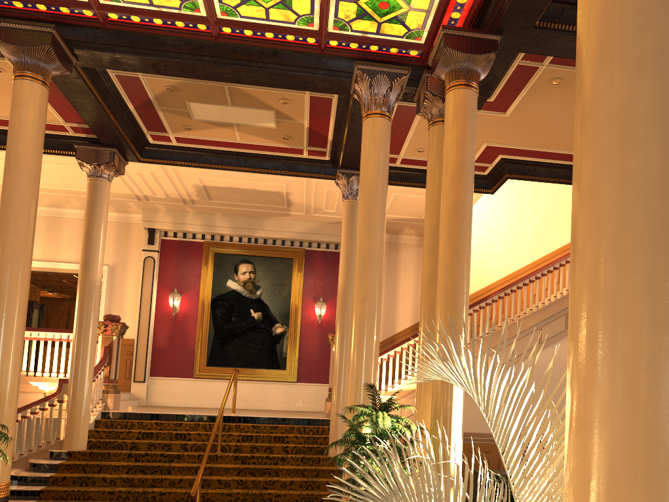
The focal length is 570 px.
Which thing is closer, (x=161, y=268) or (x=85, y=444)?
(x=85, y=444)

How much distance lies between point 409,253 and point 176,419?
7.75 meters

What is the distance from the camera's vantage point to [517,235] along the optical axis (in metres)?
15.8

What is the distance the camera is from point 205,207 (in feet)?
47.0

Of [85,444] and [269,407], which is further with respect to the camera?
[269,407]

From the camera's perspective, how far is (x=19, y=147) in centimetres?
682

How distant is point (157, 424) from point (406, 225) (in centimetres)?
773

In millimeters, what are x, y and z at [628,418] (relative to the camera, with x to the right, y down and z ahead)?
(546, 304, 981)

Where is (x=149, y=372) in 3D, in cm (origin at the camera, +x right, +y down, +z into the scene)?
(-451, 299, 1412)

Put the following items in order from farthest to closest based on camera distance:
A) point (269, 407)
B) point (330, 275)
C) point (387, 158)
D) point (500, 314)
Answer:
1. point (330, 275)
2. point (269, 407)
3. point (500, 314)
4. point (387, 158)

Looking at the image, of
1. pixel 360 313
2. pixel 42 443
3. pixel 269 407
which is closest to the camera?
pixel 360 313

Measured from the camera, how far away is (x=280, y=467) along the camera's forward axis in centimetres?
880

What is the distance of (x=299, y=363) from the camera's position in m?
14.4

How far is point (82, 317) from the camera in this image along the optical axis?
9.52 meters

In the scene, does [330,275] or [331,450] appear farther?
[330,275]

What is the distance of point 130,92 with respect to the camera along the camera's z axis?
8966 mm

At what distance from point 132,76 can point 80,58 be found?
97cm

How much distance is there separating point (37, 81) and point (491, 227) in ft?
38.3

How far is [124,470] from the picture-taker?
8.66m

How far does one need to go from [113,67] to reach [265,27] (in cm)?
203

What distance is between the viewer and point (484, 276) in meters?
15.5

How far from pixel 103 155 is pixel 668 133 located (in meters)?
10.1

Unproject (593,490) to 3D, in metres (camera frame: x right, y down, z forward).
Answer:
(0.50, 0.45, 1.00)
